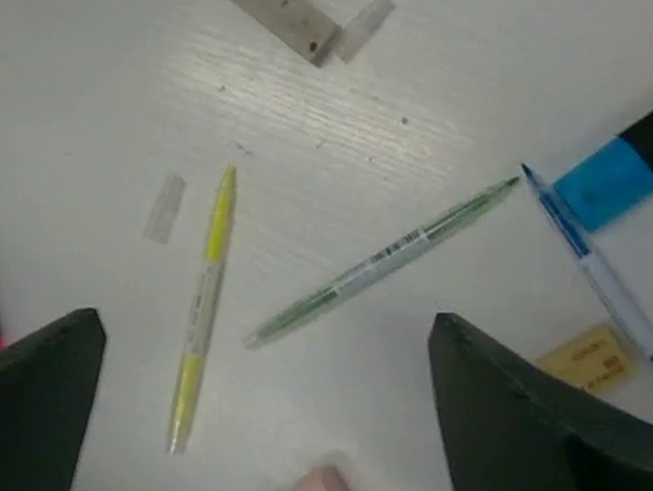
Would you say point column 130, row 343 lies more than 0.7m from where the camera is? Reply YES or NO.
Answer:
NO.
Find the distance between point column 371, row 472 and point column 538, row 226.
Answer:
0.136m.
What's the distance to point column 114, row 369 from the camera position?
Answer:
0.347m.
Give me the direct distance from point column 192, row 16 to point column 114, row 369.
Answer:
0.181m.
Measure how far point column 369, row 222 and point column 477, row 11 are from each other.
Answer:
0.103m.
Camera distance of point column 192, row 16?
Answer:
0.325m.
